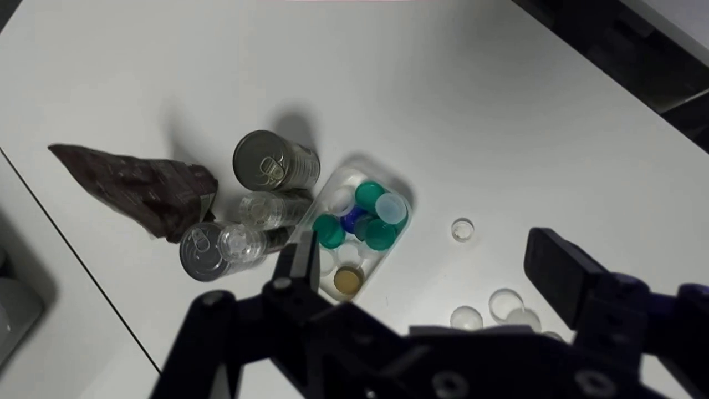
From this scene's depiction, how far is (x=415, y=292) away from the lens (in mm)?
506

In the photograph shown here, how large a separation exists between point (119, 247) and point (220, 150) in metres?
0.248

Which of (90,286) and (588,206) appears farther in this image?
(90,286)

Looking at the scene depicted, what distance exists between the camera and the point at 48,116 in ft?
2.231

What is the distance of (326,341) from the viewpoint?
0.284 ft

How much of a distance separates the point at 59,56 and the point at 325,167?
551mm

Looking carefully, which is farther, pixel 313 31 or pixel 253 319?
pixel 313 31

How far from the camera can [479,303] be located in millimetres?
485

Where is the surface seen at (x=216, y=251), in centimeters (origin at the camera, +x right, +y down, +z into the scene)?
(-17.1, 6.4, 46.8)

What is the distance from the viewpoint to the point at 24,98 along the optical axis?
2.285ft

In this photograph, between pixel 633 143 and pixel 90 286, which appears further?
pixel 90 286

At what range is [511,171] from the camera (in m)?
0.479

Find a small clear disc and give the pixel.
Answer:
(462, 229)

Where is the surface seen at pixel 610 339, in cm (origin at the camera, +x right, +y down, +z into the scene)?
(5.8, 3.2, 8.7)

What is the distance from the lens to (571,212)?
0.461 m

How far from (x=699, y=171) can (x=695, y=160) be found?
0.013m

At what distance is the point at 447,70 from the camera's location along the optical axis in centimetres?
50.2

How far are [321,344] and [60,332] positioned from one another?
797 millimetres

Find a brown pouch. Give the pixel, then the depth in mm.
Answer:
[138,188], 475 mm
